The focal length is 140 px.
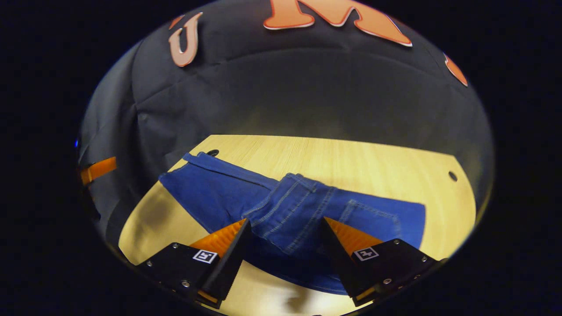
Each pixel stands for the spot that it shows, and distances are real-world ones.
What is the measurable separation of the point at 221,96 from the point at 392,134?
595mm

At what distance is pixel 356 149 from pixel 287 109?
255 mm

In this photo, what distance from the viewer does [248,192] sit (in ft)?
0.975

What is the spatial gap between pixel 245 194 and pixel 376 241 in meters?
0.268

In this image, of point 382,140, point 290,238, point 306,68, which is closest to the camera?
point 290,238

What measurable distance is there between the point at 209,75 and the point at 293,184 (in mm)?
466

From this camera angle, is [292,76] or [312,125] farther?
[312,125]

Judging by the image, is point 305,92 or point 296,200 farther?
point 305,92

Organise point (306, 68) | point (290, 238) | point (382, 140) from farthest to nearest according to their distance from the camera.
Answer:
point (382, 140), point (306, 68), point (290, 238)

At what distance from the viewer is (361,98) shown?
29.6 cm

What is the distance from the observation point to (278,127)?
0.469 meters

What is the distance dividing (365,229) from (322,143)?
333mm

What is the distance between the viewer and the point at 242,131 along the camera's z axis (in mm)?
532

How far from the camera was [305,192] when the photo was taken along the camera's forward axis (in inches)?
9.57

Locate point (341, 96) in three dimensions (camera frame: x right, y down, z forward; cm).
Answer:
(15.8, -19.6, 31.2)

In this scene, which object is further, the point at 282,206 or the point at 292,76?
the point at 292,76

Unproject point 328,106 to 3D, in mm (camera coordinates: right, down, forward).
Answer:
(131, -174, 352)

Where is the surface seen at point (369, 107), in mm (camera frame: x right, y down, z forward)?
(243, -169, 305)

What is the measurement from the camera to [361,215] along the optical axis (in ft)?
0.609

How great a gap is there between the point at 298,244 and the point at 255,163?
0.297 metres

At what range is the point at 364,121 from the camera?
1.140 feet

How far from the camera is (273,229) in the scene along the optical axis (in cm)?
19.5

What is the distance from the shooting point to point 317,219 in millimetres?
197
